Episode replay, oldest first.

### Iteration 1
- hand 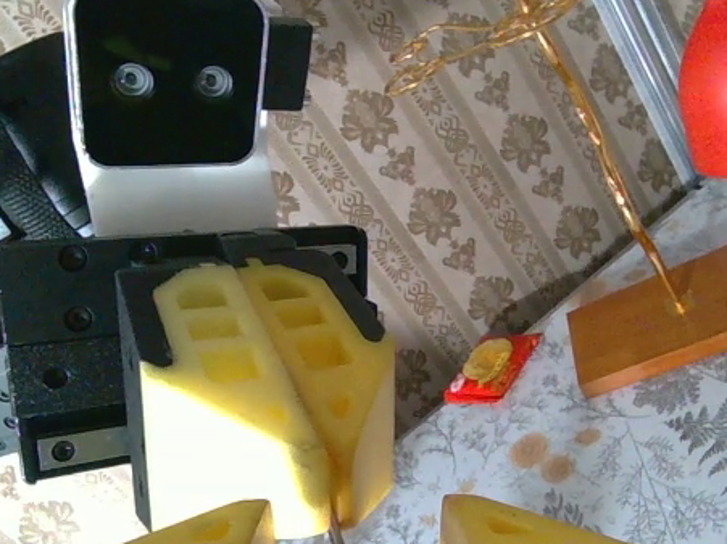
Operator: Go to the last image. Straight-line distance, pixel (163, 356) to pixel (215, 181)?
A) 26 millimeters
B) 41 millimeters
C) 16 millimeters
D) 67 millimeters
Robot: D

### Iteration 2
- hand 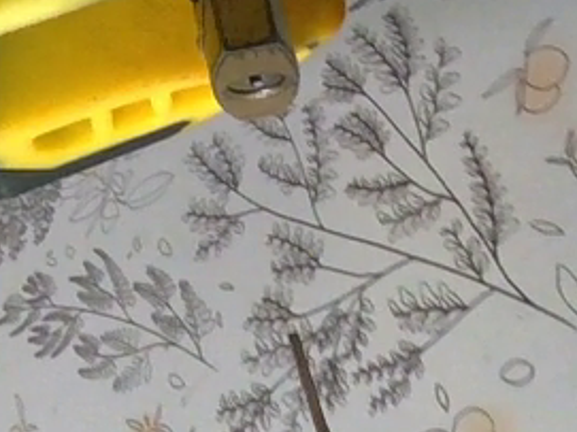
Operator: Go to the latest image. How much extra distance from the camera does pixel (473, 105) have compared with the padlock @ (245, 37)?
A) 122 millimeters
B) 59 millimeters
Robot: B
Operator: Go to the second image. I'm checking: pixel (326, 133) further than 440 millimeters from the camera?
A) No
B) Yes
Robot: A

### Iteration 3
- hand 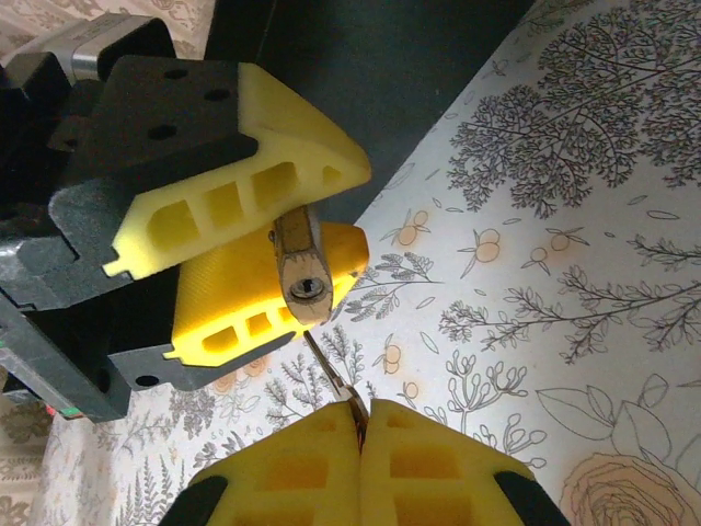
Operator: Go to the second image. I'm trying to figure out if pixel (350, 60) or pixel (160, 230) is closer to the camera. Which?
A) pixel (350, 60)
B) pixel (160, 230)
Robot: A
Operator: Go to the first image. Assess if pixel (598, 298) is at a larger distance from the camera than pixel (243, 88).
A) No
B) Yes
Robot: B
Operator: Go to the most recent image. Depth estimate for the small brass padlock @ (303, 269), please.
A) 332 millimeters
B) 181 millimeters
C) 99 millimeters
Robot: C
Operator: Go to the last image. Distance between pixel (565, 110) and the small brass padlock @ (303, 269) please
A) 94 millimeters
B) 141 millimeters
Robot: B
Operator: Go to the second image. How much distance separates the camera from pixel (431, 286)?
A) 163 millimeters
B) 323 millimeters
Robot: A
